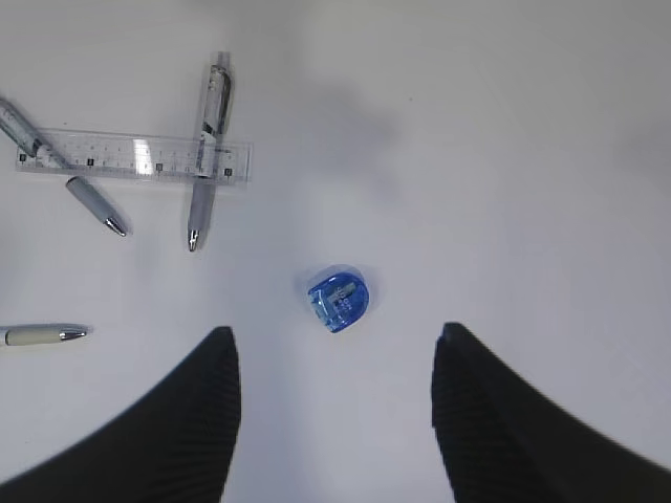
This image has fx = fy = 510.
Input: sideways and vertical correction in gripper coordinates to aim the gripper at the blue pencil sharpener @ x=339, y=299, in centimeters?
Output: 0.8 cm to the right and 12.0 cm down
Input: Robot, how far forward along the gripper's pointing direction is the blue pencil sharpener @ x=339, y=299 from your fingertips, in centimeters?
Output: 21.0 cm
